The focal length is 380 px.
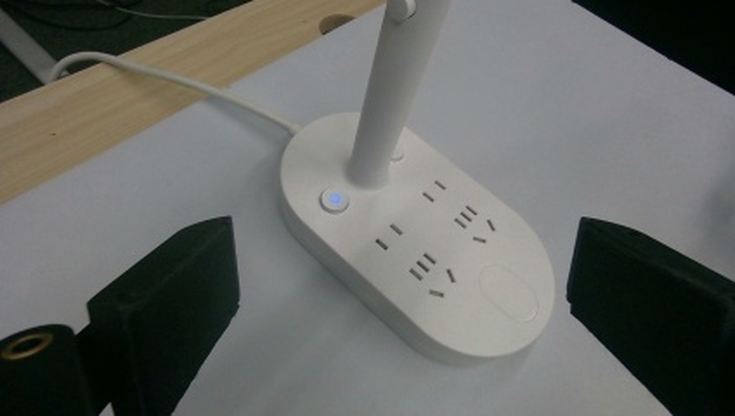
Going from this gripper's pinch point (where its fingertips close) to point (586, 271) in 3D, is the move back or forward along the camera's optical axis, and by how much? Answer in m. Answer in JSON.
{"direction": "back", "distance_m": 0.027}

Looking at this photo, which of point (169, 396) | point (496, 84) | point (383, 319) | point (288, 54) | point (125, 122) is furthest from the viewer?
point (496, 84)

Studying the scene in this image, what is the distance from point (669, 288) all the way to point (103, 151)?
0.309m

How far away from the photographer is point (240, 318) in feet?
0.655

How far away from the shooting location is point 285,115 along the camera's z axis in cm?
27.6

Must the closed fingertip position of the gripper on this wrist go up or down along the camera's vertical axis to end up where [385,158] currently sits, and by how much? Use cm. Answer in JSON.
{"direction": "up", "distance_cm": 3.4}

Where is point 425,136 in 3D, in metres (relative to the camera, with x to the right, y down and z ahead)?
(0.045, -0.056, 0.290)

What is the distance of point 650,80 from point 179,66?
45.6cm

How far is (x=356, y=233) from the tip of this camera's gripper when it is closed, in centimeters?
9.2

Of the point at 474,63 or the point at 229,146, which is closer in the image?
the point at 229,146

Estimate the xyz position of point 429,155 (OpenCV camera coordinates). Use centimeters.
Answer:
(3.9, -3.4, 24.0)

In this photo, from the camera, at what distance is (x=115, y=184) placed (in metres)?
0.224

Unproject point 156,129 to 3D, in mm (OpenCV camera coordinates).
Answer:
(-140, -53, 249)

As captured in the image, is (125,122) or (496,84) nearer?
(125,122)

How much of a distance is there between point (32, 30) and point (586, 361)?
169.7cm

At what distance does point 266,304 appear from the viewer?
0.206 meters

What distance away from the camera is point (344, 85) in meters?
0.302

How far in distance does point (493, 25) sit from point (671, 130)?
19.8cm

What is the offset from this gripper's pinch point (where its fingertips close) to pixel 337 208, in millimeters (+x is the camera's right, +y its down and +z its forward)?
(-26, -7, 93)

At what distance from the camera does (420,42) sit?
13.7 centimetres

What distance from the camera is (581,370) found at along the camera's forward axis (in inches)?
8.70

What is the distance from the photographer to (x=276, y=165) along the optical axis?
25.2 centimetres

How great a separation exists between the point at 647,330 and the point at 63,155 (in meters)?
0.319

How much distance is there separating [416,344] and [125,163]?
205 millimetres

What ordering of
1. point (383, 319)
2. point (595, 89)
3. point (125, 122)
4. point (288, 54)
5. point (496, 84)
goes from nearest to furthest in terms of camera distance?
point (383, 319), point (125, 122), point (288, 54), point (496, 84), point (595, 89)

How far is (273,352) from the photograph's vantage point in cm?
19.5

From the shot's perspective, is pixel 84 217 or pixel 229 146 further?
pixel 229 146
